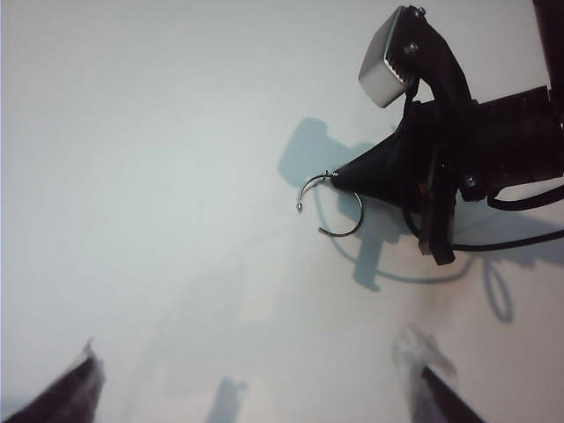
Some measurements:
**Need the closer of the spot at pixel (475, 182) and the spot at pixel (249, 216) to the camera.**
spot at pixel (475, 182)

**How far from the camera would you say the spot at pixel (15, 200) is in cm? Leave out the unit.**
24.8

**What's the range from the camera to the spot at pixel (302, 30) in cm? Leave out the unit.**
42.7

